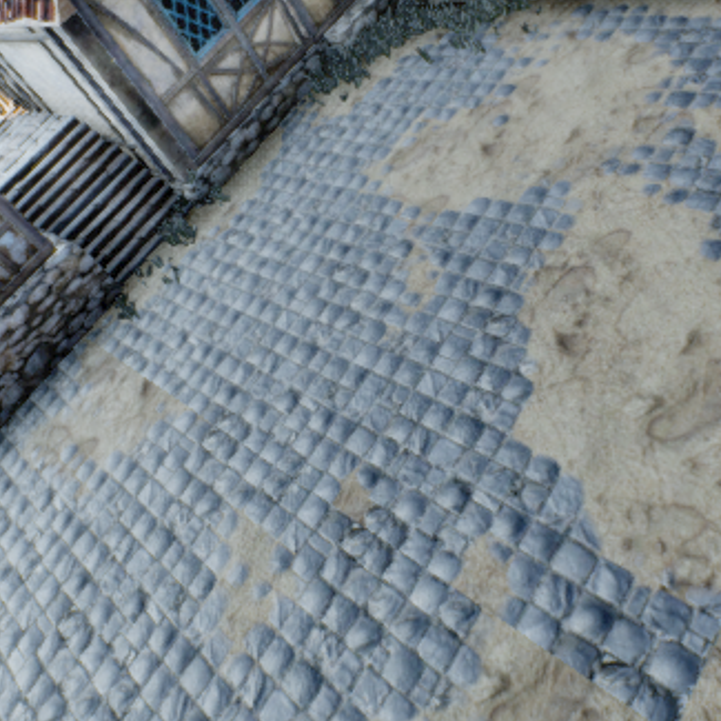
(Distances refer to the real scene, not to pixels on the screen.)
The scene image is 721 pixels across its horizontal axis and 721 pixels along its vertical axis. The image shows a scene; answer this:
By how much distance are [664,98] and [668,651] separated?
16.8 ft

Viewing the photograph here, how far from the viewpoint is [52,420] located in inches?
329

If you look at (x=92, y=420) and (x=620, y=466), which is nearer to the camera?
(x=620, y=466)

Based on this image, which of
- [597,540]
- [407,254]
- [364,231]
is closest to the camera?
[597,540]

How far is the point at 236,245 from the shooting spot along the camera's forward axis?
878cm

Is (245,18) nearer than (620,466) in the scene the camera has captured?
No

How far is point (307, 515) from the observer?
20.1ft

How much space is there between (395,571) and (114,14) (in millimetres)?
7025

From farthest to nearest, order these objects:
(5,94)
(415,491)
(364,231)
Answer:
1. (5,94)
2. (364,231)
3. (415,491)

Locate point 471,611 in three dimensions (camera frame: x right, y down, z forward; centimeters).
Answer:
(73, 165, 516)

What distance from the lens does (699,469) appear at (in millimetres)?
5023

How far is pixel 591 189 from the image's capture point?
678cm

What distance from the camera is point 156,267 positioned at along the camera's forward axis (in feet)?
30.5

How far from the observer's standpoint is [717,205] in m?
6.09

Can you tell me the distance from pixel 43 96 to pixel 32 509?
622cm

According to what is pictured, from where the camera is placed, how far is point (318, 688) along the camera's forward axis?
5.31m

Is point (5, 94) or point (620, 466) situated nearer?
point (620, 466)

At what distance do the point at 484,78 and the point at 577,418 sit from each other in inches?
193

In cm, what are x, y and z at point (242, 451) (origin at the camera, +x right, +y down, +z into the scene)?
(-113, 82, 682)

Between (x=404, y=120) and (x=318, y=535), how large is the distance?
531 centimetres

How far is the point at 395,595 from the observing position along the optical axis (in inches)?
214

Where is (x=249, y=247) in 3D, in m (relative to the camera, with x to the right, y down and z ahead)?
(-1.40, -1.44, 8.64)

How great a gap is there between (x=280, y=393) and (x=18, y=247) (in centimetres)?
404
